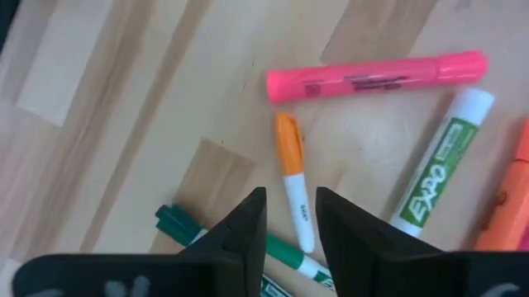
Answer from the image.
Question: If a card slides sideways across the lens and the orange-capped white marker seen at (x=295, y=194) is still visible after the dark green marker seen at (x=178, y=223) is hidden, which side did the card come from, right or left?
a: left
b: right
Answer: a

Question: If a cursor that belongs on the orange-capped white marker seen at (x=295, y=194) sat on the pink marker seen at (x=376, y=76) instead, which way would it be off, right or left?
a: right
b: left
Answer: a

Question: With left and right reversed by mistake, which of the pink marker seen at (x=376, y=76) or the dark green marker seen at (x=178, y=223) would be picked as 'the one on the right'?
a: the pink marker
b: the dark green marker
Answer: b

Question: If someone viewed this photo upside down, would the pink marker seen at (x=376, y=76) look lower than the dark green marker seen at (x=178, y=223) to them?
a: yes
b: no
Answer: a

